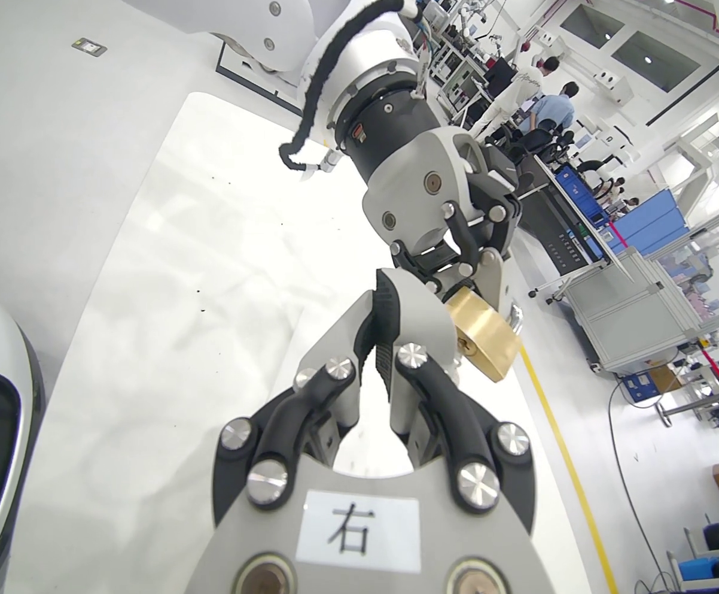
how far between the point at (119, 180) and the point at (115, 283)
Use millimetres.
1288 mm
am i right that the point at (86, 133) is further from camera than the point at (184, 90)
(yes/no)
no
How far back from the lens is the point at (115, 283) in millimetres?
259 mm
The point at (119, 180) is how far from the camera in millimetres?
1147 mm
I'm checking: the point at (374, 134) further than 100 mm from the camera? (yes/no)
yes
